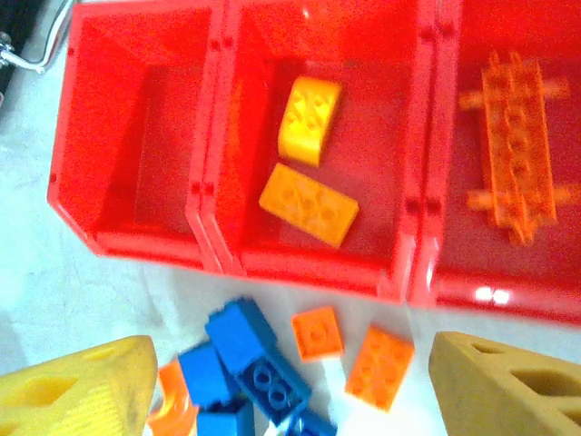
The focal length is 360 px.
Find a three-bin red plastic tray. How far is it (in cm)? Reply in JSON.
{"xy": [178, 85], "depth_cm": 31.0}
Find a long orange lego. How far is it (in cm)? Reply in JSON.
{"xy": [521, 197], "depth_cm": 21.2}
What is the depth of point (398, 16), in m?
0.204
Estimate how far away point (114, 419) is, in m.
0.072
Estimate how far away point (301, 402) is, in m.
0.245
